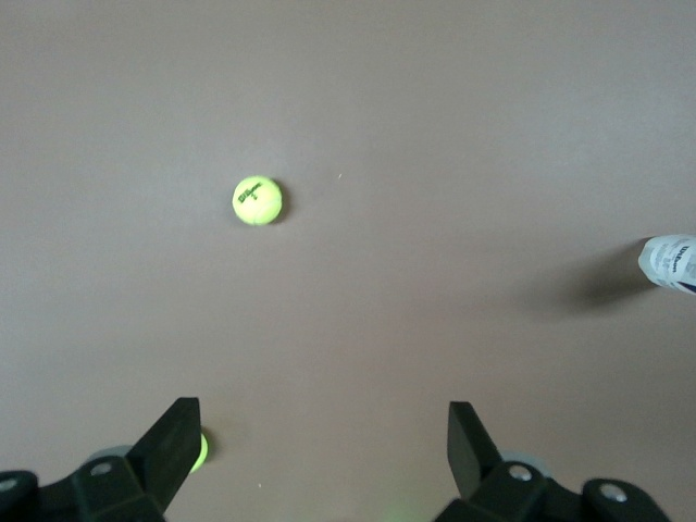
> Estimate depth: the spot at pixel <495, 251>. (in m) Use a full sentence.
The distance from the camera to the spot at pixel <495, 251> is 0.625m.
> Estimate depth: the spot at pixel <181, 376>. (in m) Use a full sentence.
The distance from the camera to the spot at pixel <181, 376> is 0.700m.
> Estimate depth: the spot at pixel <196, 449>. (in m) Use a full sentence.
The distance from the camera to the spot at pixel <196, 449> is 0.152m.
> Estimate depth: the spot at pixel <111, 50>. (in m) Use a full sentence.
The distance from the camera to the spot at pixel <111, 50> is 0.634m.
